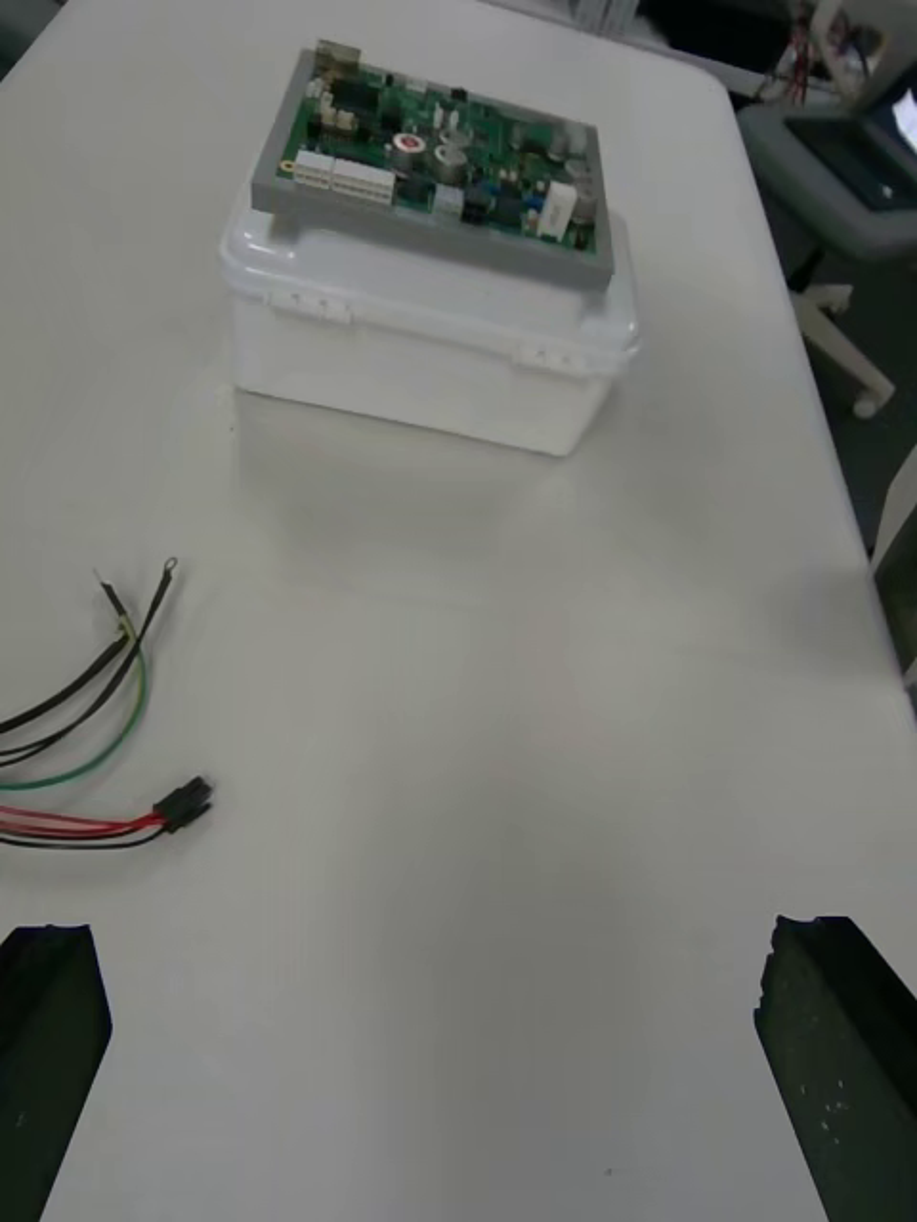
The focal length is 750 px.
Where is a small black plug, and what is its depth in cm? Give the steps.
Pixel: (180, 808)
Edges: (163, 818), (210, 790)
Apparent span = sqrt((210 - 163)^2 + (818 - 790)^2) = 55 px
True span ≈ 2.4 cm
Distance from the camera = focal length * true span / apparent span = 750 * 2.4 / 55 = 32.7 cm
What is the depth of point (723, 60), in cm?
242.2
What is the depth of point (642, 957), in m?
0.364
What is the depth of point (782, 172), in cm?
148.2
